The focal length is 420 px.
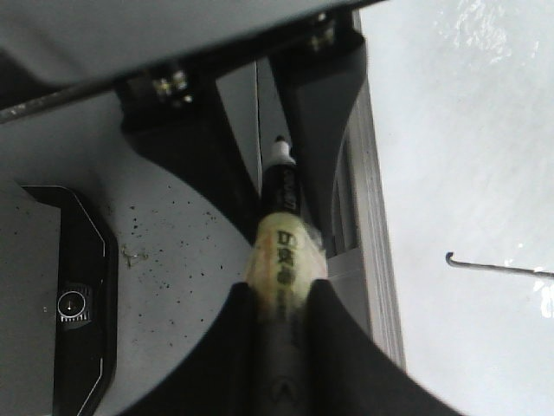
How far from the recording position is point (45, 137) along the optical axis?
1.036 m

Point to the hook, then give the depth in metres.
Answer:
[493, 266], 0.230 metres

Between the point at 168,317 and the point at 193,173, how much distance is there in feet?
3.070

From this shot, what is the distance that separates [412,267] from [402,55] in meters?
0.142

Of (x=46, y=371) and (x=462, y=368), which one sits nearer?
(x=462, y=368)

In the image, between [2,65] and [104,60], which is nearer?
[104,60]

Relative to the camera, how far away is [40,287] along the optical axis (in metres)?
0.720

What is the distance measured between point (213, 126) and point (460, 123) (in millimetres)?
194

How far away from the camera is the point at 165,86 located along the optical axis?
102 millimetres

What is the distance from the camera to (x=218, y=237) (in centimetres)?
106.5

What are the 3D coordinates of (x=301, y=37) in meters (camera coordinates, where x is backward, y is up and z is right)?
(-0.099, 0.037, 0.005)

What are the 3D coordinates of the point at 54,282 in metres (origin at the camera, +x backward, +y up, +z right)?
(-0.778, -0.151, -0.411)

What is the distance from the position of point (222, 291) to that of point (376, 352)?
3.221 ft

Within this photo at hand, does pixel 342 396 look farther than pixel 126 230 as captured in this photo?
No

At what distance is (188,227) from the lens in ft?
3.454

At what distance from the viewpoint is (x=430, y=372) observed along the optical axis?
23.8cm

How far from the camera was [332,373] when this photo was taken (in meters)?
0.073

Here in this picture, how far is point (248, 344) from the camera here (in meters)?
0.085
